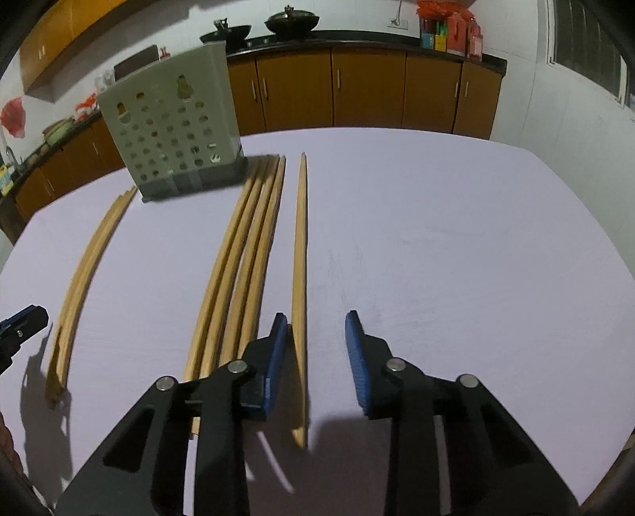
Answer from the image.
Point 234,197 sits twenty-two centimetres from the camera.
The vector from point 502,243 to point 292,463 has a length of twenty-two centimetres.
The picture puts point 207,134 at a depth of nineteen centimetres.
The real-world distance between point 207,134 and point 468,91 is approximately one hundred sixty-six centimetres.
